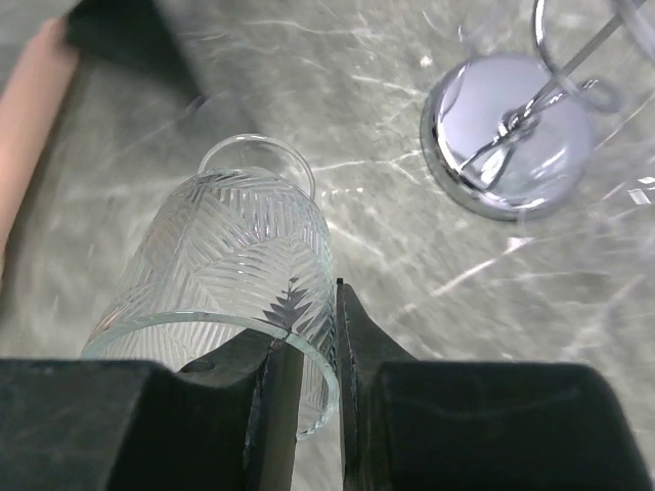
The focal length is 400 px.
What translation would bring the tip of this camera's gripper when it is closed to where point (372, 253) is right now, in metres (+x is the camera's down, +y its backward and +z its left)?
(-0.011, -0.168, -0.034)

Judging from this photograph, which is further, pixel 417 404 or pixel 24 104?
pixel 24 104

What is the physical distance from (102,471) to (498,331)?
32.6cm

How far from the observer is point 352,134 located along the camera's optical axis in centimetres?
33.5

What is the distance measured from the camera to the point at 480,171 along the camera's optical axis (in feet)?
1.054

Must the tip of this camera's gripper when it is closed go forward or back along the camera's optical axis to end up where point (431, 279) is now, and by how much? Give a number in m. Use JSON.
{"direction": "forward", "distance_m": 0.168}

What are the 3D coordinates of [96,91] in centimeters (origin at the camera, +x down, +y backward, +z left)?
(-12.3, -32.2, 19.3)

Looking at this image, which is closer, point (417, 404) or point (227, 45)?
point (417, 404)

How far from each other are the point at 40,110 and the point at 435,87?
1.016 ft

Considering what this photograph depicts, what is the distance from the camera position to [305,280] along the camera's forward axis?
0.128m

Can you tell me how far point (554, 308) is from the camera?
323 millimetres

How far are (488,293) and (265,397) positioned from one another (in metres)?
0.286

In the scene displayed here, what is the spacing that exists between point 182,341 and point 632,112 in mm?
424

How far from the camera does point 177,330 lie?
5.87 inches

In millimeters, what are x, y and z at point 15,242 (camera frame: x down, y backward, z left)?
(0, -294, 236)

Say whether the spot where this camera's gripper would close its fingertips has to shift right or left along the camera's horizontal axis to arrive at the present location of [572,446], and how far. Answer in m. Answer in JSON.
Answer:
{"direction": "right", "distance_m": 0.023}

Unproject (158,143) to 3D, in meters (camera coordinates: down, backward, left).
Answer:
(-0.079, -0.319, 0.141)

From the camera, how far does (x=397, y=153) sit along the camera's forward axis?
0.336 m

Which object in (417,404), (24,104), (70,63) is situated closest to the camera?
(417,404)

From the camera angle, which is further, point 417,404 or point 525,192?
point 525,192

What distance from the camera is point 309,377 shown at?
0.145 metres

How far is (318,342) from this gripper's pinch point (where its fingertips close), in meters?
0.032

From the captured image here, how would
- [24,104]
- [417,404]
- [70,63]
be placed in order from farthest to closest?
1. [70,63]
2. [24,104]
3. [417,404]

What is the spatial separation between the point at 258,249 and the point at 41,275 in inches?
9.90

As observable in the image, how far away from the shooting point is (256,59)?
13.40 inches

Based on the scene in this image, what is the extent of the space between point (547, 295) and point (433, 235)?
0.343 ft

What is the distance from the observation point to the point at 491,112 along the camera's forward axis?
13.00 inches
